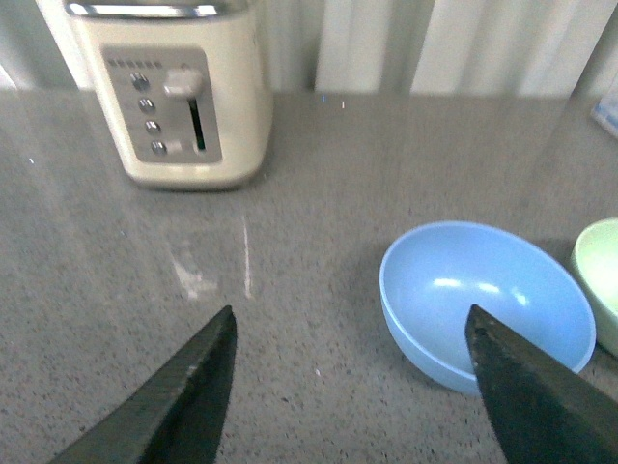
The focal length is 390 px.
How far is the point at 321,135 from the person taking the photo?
0.62 meters

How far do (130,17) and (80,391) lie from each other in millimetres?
295

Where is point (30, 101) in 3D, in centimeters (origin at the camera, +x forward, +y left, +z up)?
(67.7, 49.4, 24.1)

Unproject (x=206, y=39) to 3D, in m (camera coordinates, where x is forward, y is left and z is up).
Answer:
(0.327, 0.088, 0.169)

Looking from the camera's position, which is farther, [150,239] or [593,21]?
[593,21]

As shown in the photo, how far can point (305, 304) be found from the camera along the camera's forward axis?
0.35 meters

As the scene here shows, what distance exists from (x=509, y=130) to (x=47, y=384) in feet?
2.29

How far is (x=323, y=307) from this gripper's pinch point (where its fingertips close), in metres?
0.25

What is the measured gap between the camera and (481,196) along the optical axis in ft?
1.56

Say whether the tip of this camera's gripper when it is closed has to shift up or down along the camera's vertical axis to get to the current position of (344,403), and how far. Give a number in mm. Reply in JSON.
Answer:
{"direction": "down", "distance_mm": 95}

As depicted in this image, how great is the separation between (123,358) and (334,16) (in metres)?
0.52

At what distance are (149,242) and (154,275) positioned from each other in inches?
2.03

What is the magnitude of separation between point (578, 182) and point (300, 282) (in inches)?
16.55

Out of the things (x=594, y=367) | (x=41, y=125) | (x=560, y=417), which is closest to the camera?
(x=560, y=417)

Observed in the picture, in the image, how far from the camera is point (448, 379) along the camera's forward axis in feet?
0.78

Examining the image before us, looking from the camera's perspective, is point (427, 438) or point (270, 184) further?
point (270, 184)

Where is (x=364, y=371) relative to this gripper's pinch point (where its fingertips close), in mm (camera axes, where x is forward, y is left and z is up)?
(190, -33, -80)

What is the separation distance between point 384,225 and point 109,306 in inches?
11.32

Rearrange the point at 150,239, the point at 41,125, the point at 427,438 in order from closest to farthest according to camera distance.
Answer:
the point at 427,438
the point at 150,239
the point at 41,125

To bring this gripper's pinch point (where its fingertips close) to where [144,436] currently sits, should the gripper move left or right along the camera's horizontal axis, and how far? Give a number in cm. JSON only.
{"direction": "left", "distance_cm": 3.5}

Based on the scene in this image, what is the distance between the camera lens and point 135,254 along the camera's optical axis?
0.39 metres

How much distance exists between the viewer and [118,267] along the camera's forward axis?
37.8 centimetres

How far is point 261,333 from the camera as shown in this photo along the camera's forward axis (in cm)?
31.9

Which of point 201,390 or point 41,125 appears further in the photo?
point 41,125

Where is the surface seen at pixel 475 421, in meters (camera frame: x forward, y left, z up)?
(0.263, -0.115, -0.126)

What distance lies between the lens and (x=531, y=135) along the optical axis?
25.15 inches

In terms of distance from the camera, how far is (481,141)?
61.3cm
